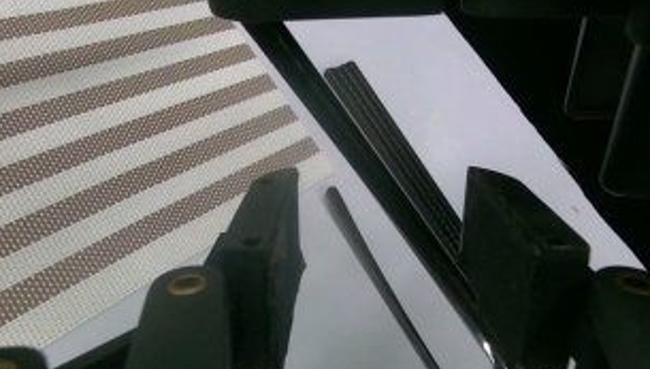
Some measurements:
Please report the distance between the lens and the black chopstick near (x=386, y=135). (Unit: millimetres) 290
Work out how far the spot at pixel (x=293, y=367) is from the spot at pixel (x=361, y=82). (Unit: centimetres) 17.7
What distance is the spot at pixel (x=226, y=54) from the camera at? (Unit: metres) 0.264
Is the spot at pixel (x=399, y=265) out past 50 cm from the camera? no
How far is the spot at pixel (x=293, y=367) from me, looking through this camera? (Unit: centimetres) 20.9
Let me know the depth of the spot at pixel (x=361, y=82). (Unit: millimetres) 298
